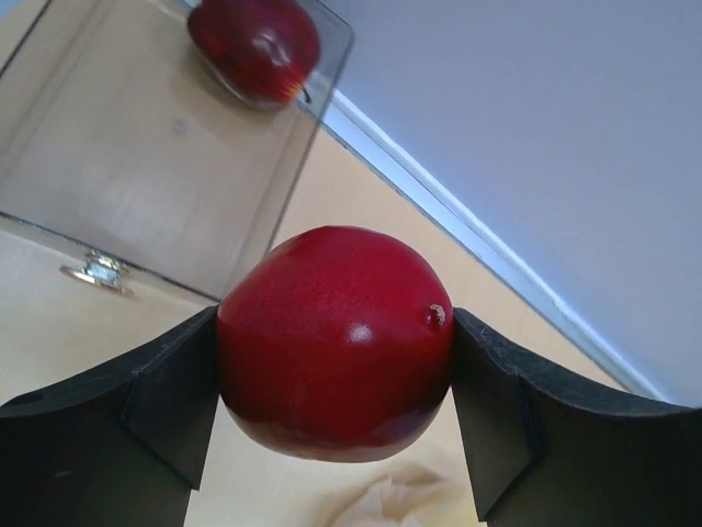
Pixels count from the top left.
Seen from the camera, the red fruit near [335, 334] lies at a depth of 108 mm.
The span of the red fruit near [335, 334] from edge to edge is 66 mm.
The estimated distance from the red fruit near [335, 334] to the plastic bag near [442, 504] is 367 mm.
